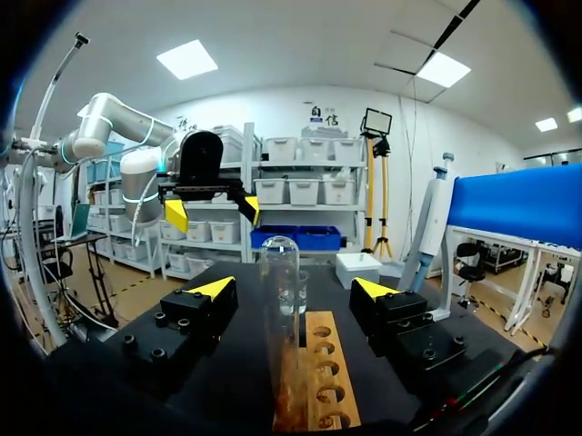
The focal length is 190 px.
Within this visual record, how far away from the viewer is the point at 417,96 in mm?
2098

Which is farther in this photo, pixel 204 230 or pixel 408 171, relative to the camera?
pixel 408 171

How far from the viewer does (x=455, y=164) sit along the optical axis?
2180 mm

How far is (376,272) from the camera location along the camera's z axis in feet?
1.514

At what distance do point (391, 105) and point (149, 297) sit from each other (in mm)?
3886

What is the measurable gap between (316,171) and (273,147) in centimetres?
63.0

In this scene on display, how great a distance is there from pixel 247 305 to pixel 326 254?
5.855 ft

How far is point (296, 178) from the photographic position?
7.267 ft

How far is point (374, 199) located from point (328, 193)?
83.1cm

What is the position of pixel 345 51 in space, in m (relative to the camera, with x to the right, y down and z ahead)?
(0.547, -1.758, 1.496)

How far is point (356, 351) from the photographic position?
23.2 cm

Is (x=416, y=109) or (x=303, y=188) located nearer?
(x=303, y=188)

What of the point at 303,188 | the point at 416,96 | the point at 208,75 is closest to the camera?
the point at 303,188

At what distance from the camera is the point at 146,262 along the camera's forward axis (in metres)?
2.084

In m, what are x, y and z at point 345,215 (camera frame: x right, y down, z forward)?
(0.611, 0.046, 2.294)

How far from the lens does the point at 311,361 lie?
0.137 m

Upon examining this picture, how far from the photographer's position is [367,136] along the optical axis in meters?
1.579
